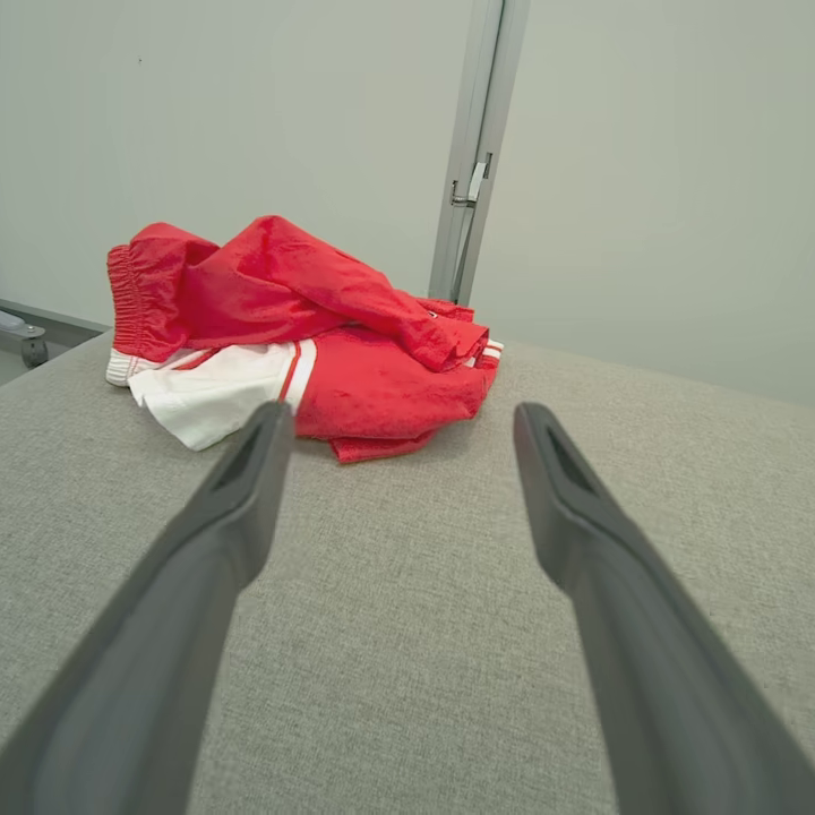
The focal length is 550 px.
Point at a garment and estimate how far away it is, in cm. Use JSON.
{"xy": [376, 358], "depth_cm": 33.1}
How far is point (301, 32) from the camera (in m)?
0.733
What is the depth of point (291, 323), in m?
0.370
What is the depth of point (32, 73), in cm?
86.8
